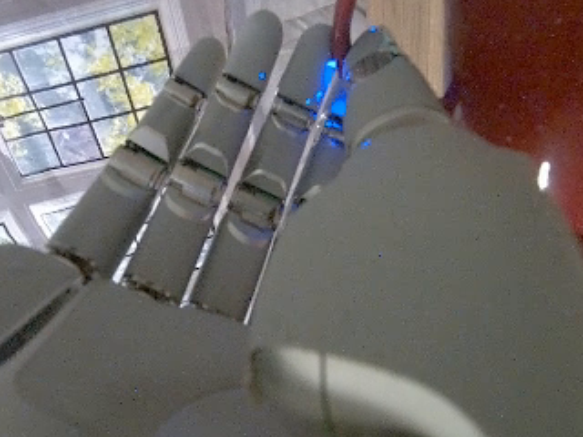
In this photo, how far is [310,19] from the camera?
584 millimetres

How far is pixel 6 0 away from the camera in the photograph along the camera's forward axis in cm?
46.2

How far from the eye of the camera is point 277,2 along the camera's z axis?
1.829 feet

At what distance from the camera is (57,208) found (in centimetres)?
61.5

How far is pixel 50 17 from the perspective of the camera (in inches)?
19.02

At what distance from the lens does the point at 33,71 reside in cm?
50.8

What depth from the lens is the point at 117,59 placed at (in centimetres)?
52.7

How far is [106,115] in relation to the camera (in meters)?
0.559

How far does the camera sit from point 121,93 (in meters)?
0.550
